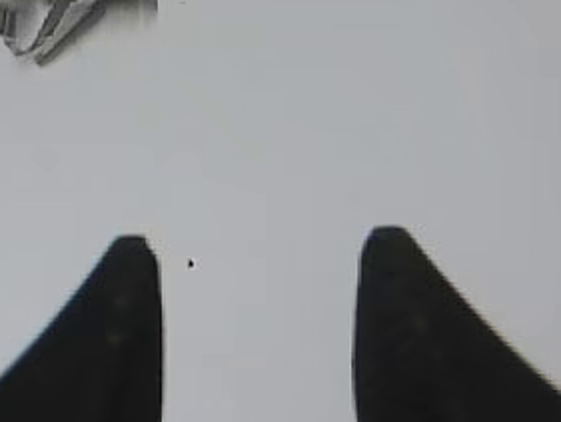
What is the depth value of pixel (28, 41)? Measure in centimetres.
Around 43.5 centimetres.
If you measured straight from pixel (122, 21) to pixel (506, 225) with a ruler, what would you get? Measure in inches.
Somewhere around 7.6 inches.
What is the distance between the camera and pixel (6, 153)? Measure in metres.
Looks like 0.404 metres.
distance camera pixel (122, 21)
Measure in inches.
17.3 inches from the camera.
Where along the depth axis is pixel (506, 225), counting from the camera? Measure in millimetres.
That's 380 millimetres.
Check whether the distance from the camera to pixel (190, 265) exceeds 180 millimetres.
Yes.
